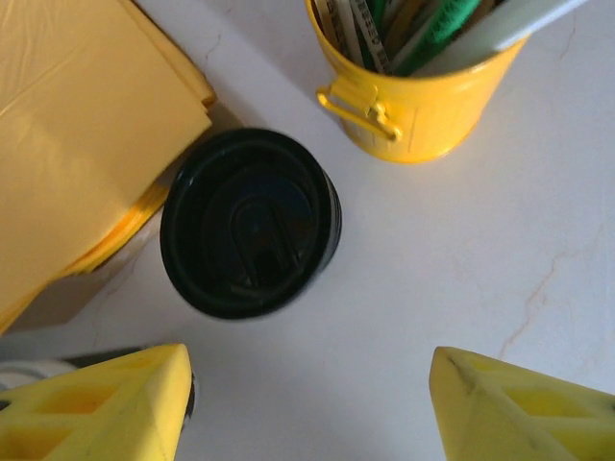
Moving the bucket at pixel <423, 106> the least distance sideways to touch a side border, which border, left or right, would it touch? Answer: Right.
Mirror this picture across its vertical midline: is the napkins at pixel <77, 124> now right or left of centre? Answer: Right.
